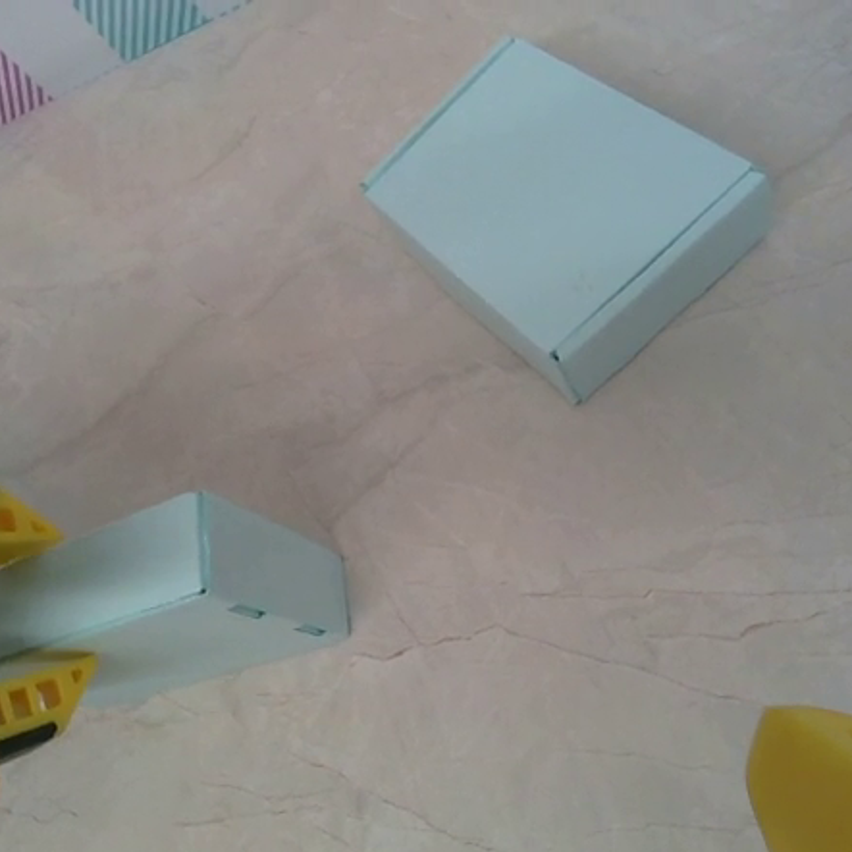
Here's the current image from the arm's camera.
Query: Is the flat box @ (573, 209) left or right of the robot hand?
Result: right
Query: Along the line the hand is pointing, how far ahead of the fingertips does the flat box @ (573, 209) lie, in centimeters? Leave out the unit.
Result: 25.8
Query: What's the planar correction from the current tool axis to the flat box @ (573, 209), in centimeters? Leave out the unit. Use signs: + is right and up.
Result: [8.7, 3.0]
